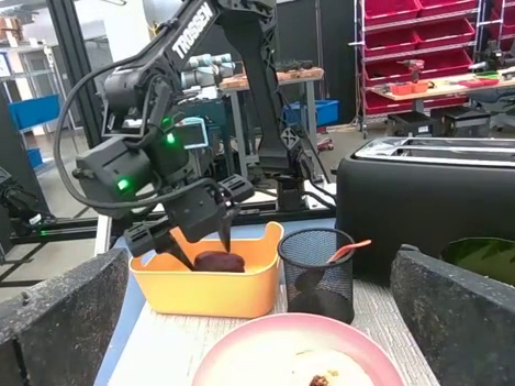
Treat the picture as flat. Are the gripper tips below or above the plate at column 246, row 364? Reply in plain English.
In the picture, the gripper tips are above the plate at column 246, row 364.
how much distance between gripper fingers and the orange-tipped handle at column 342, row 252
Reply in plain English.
Distance is 31.1 centimetres.
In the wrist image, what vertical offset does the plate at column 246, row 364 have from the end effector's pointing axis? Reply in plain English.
Nudge it 23.7 centimetres down.
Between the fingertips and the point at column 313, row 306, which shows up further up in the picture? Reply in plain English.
The fingertips are further up in the picture.
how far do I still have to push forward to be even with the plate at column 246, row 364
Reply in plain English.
About 19.1 centimetres.
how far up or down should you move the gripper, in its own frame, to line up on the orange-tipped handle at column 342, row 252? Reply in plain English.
Go 13.6 centimetres down.
